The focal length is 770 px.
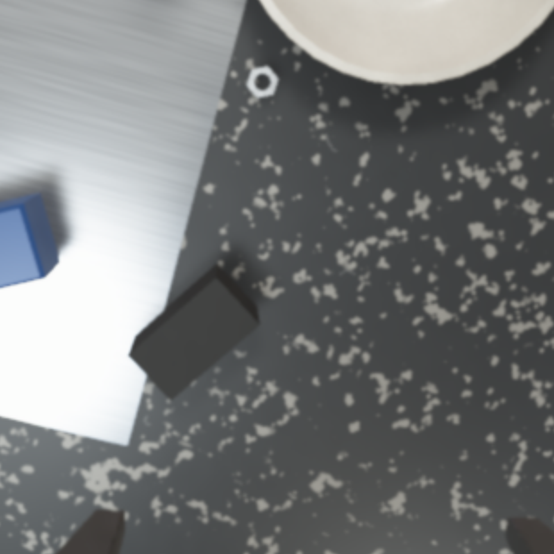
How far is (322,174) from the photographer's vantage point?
0.28m

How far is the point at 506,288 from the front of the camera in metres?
0.30

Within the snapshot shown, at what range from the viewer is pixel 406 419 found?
1.020 feet

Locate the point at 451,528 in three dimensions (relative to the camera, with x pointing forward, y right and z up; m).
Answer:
(0.325, 0.072, -0.104)

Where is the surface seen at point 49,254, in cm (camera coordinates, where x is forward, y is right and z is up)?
(27.0, -8.2, 0.8)

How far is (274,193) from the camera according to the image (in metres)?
0.28

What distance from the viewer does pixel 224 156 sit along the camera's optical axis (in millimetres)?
280

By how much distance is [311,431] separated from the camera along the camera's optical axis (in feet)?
1.02

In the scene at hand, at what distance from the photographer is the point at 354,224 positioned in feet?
0.95

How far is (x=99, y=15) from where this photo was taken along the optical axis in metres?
0.26

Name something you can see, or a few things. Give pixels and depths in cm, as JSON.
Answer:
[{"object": "nut", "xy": [272, 81], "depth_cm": 26.9}, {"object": "block", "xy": [193, 333], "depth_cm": 27.2}]
